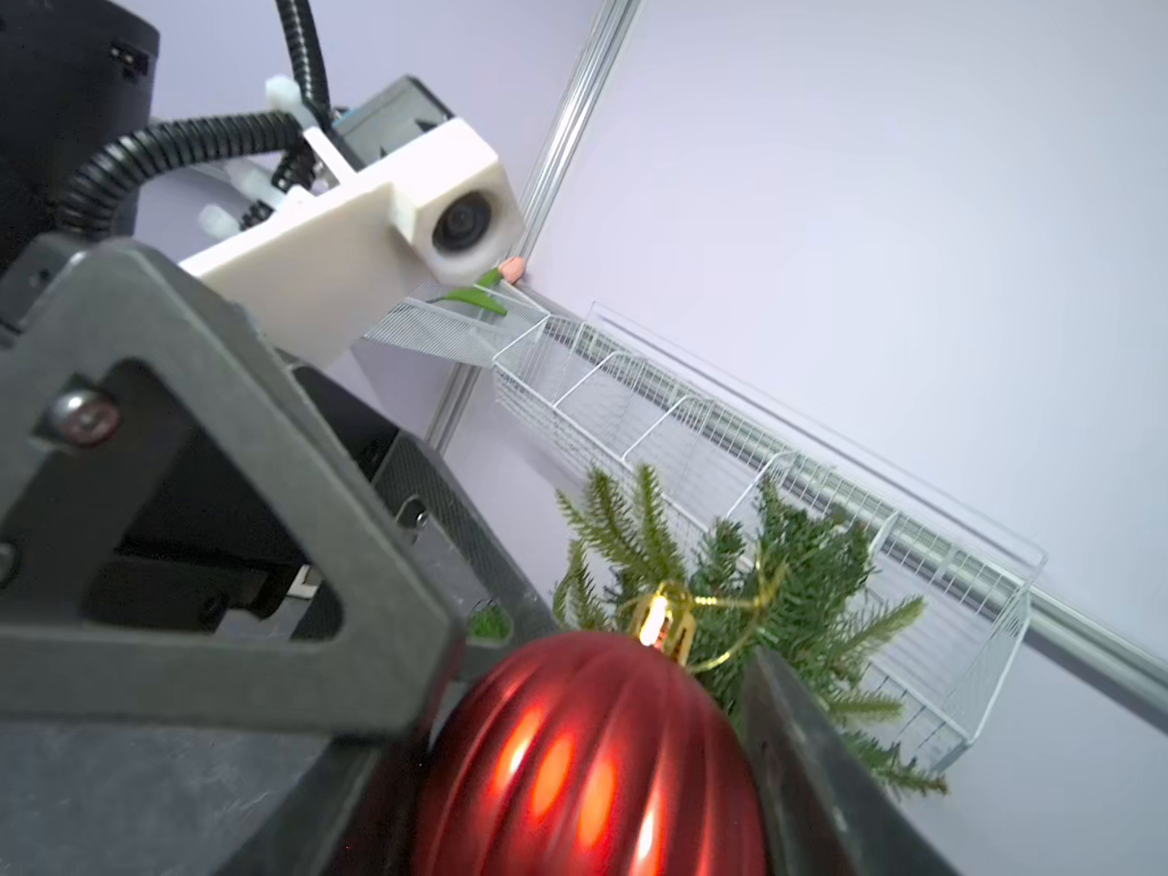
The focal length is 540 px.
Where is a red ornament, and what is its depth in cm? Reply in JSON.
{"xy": [588, 763], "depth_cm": 6.6}
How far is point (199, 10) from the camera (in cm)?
51.9
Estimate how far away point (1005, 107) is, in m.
0.539
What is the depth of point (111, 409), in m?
0.065
